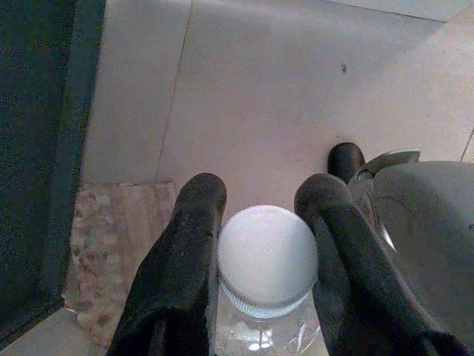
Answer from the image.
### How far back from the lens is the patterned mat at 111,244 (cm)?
Roughly 69.6cm from the viewpoint.

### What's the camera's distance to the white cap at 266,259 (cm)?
It's 7.8cm away.

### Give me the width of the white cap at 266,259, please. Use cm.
Probably around 2.4cm.

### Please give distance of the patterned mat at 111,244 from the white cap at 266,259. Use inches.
approx 27.3in

